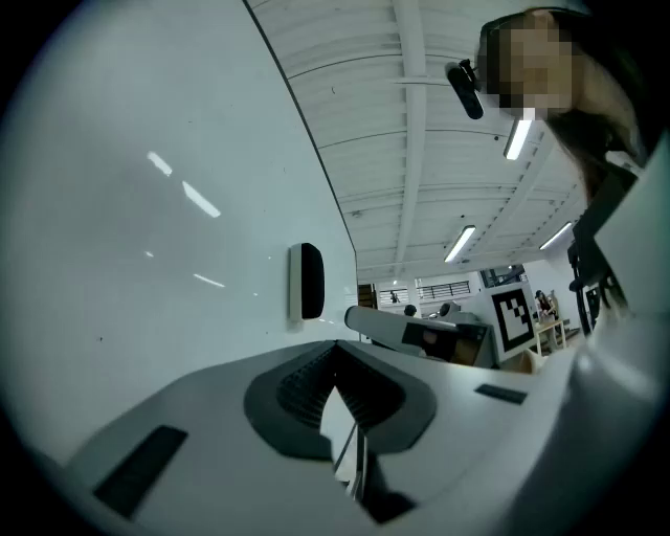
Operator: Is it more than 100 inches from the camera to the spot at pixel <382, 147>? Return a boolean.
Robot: False
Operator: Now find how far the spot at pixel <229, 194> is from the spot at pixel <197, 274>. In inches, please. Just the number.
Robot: 3.5
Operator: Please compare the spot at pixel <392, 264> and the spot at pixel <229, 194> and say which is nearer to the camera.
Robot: spot at pixel <229, 194>
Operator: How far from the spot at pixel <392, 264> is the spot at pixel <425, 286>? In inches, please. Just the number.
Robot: 67.9
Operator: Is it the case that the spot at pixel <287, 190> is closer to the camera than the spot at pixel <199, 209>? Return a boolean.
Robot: False
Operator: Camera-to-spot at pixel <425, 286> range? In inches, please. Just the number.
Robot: 178.9
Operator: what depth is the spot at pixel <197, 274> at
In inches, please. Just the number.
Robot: 3.9
